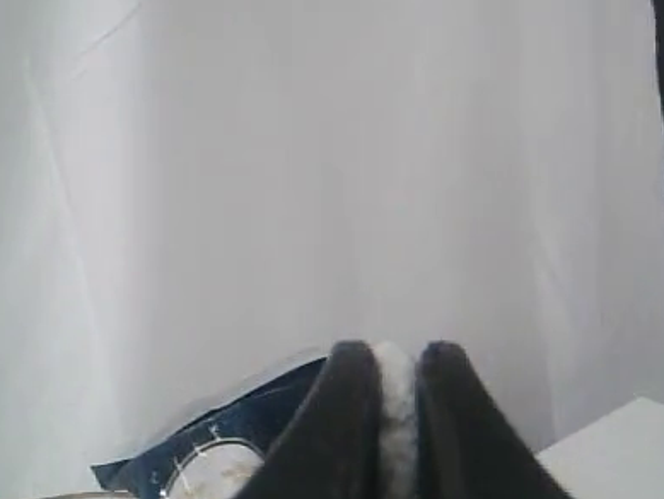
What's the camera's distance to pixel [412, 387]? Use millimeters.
roughly 101 mm

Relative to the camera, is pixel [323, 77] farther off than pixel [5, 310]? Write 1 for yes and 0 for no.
1

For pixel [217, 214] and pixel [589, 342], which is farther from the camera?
pixel [589, 342]

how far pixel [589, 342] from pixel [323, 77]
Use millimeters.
roughly 488 mm

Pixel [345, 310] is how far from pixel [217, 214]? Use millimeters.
roughly 169 mm

